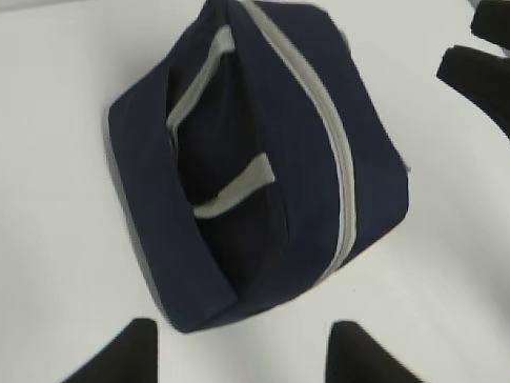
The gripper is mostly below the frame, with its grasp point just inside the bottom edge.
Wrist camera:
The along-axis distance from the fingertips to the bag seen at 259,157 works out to 0.22 m.
